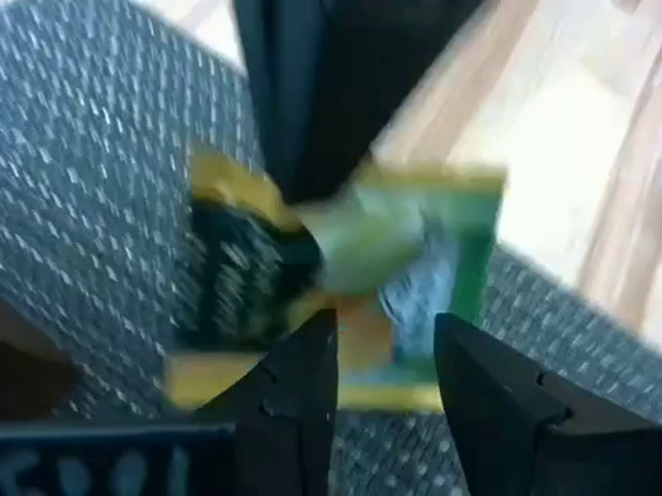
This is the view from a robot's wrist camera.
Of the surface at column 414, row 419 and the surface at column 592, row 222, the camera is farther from the surface at column 592, row 222.
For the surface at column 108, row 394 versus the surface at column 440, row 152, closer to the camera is the surface at column 108, row 394.
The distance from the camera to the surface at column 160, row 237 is 12.9 cm.
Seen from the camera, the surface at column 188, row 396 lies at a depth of 11.2 cm.
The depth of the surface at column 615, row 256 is 14.7 cm.
